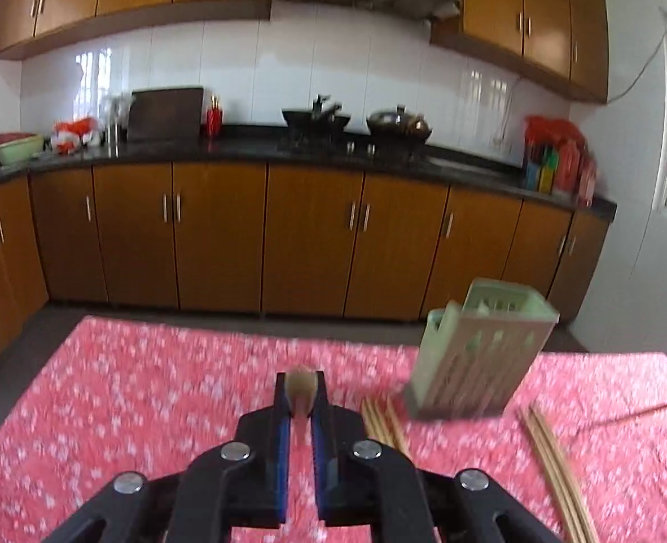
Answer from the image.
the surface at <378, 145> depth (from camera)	153 centimeters
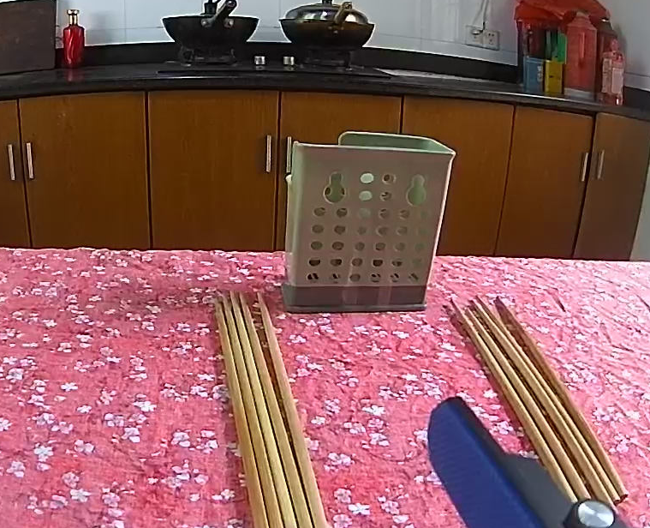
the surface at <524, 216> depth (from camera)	178 centimeters
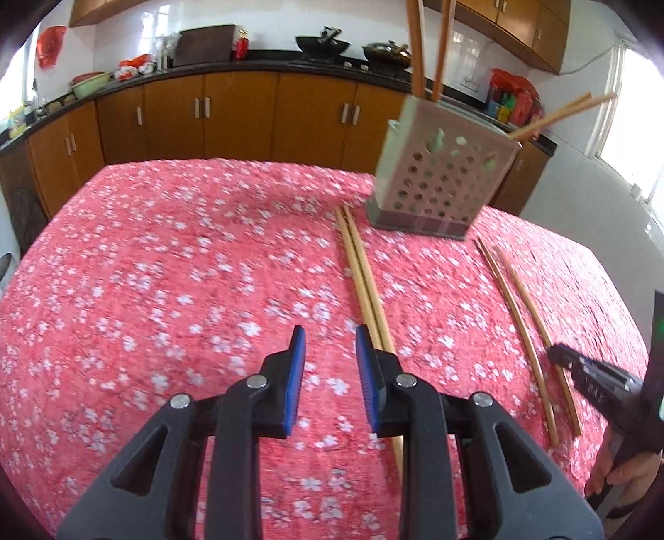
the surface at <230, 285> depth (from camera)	18 centimeters
